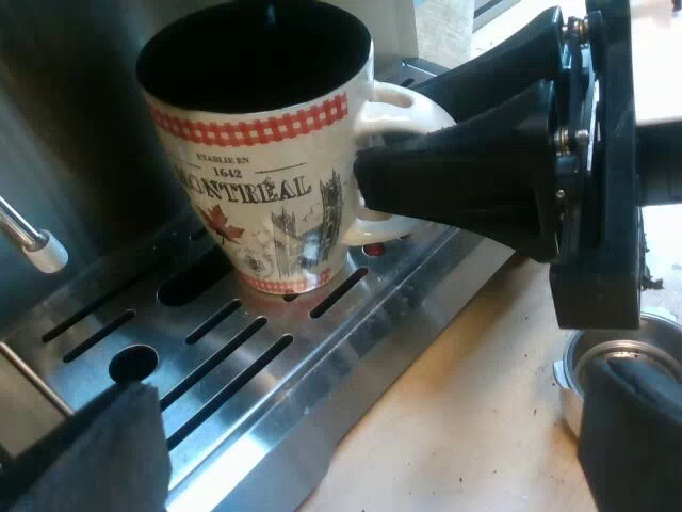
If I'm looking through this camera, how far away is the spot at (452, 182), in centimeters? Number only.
21
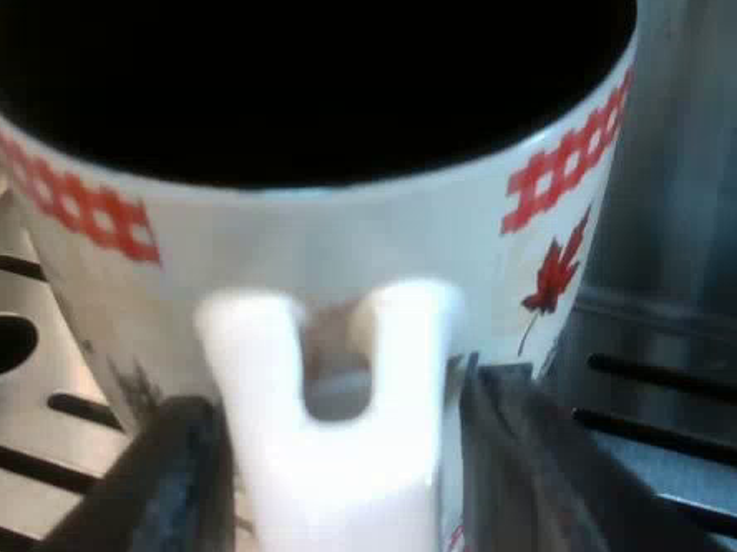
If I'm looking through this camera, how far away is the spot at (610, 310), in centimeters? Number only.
23
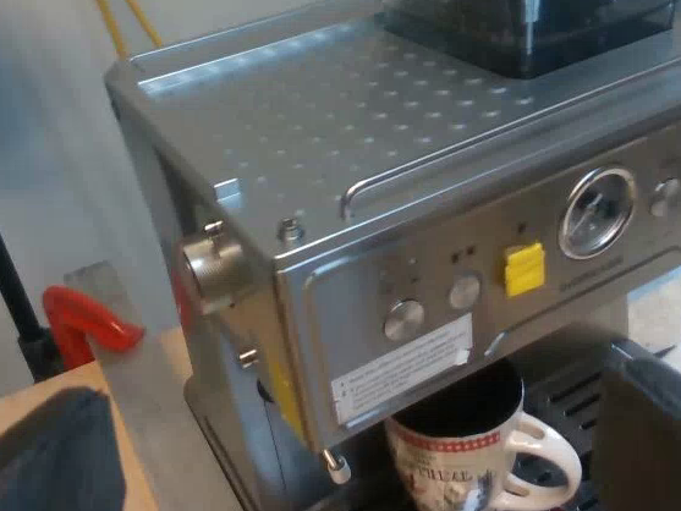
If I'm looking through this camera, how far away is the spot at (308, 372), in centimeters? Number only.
28
